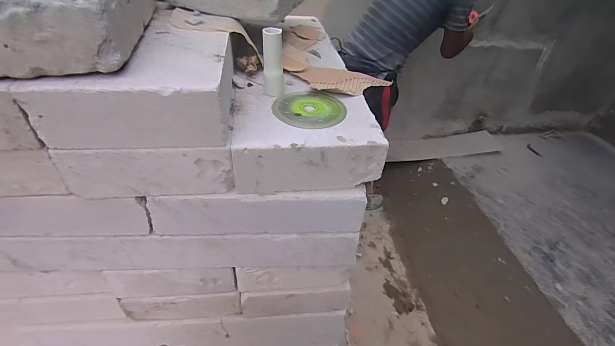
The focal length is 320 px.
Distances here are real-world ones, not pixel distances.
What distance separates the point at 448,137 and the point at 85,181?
7.935 feet

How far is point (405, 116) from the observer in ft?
7.734

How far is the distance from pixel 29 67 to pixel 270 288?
1.466ft

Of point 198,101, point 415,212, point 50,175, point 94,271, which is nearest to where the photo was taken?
point 198,101

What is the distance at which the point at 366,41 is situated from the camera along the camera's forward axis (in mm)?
1467

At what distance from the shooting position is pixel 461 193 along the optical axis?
2026 millimetres

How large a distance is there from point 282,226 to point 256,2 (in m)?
0.350

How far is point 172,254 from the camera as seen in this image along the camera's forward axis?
48.8 cm

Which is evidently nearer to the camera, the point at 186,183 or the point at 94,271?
the point at 186,183

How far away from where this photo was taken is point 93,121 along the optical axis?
1.131ft

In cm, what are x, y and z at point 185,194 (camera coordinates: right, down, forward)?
(-15.9, 2.9, 42.1)

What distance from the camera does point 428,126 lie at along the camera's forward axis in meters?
2.360

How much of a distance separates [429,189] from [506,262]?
0.618m

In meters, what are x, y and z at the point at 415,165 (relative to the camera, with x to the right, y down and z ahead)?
(0.766, -0.054, 2.285)

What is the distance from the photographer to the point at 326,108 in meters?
0.466

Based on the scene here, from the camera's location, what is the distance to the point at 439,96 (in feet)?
7.137

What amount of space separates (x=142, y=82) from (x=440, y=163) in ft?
7.252

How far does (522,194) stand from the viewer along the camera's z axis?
1.983 m

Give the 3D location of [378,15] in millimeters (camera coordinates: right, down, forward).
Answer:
(307, -676, 1391)

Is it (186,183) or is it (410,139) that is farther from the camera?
(410,139)

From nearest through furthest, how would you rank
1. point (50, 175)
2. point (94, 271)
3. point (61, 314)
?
point (50, 175), point (94, 271), point (61, 314)

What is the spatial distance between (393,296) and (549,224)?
1012 mm

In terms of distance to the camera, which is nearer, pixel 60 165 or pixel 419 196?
pixel 60 165
